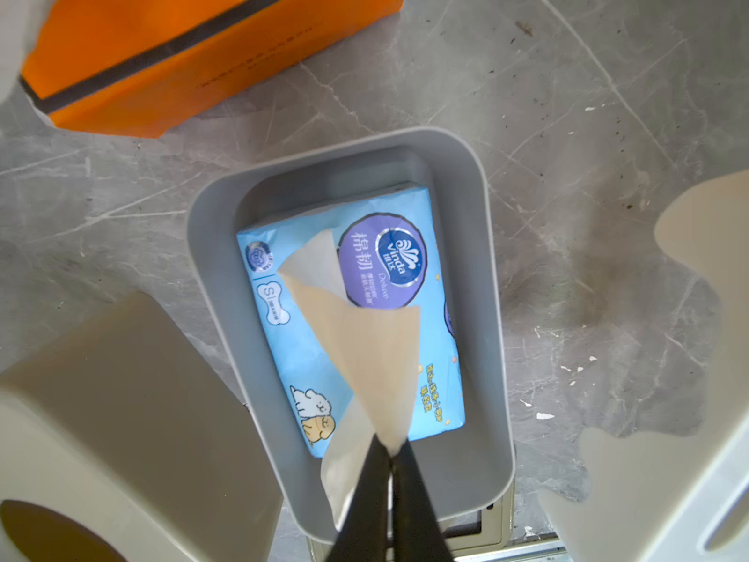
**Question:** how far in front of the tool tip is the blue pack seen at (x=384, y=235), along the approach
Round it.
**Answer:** 8 cm.

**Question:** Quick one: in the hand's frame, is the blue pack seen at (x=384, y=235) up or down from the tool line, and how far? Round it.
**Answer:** Up by 4 cm.

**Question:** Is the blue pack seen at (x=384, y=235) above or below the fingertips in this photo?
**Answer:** Above.

